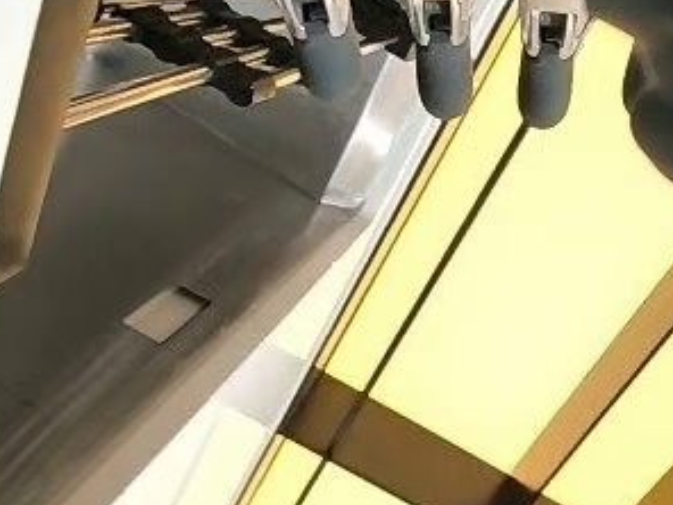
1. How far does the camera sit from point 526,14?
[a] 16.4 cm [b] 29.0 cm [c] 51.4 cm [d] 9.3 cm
a
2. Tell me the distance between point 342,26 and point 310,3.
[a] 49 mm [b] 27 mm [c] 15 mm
c
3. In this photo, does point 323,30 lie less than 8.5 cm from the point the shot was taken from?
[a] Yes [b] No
b
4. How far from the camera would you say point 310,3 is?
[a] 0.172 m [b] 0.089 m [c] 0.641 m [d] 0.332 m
a
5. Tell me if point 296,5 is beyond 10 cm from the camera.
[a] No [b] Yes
b
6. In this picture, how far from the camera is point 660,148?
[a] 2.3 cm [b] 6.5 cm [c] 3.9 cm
b
